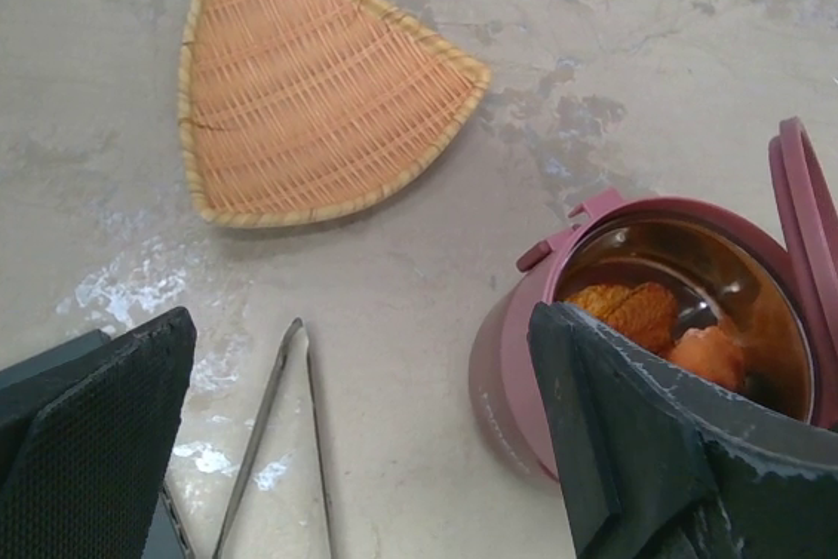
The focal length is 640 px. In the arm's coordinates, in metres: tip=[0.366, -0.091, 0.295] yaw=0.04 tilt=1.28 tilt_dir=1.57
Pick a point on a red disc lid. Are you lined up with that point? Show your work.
Red disc lid: at (832, 306)
Spot straight below the gripper: (334, 434)
Offset right in the picture ≈ 0.163 m
Offset up in the picture ≈ 0.021 m
Picture right, in the arm's axes = (cos(yaw), sin(yaw)) = (cos(0.04), sin(0.04)) = (0.999, 0.040)
Picture up, in the arm's axes = (-sin(yaw), cos(yaw)) = (-0.040, 0.999)
Move = offset right × picture right + offset up × picture up = 0.163 × (0.999, 0.040) + 0.021 × (-0.040, 0.999) = (0.162, 0.027) m
Target = tip + move = (0.366, -0.091) + (0.162, 0.027) = (0.528, -0.064) m
Length of the move = √(0.162² + 0.027²) = 0.164 m
Lined up (within 0.02 m)? 0.164 ≥ 0.02, so no
